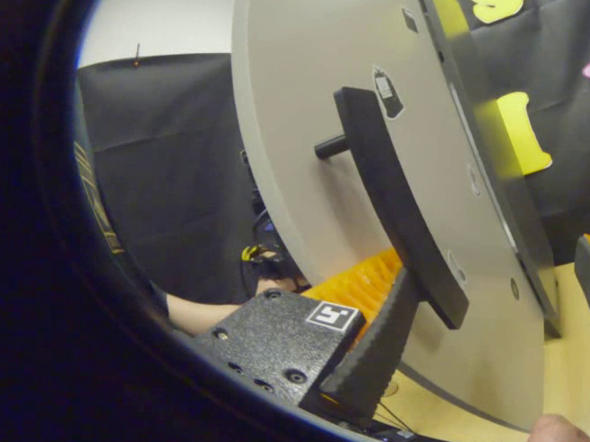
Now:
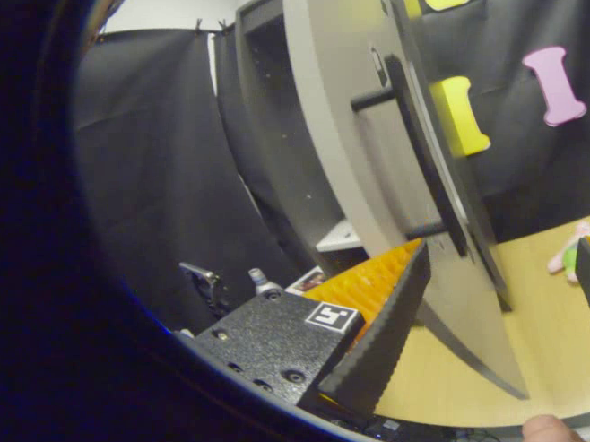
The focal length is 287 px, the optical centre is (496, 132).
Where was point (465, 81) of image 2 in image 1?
[523, 96]
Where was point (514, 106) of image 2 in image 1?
[577, 120]
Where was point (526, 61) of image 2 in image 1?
[587, 71]
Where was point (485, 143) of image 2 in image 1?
[546, 162]
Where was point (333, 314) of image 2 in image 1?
on the gripper
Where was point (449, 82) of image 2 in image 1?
[505, 98]
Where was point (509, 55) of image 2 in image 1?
[568, 66]
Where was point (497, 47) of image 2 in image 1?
[554, 59]
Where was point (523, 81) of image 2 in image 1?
[585, 93]
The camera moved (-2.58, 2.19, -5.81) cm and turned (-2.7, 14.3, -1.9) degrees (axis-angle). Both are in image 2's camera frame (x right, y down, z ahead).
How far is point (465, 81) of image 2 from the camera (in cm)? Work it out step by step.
Same point in image 1: (523, 96)
Lens distortion: too large to triangulate
Depth ~ 96.2 cm
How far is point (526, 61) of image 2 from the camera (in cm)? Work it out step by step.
Same point in image 1: (587, 71)
Lens distortion: too large to triangulate
Depth ~ 94.9 cm
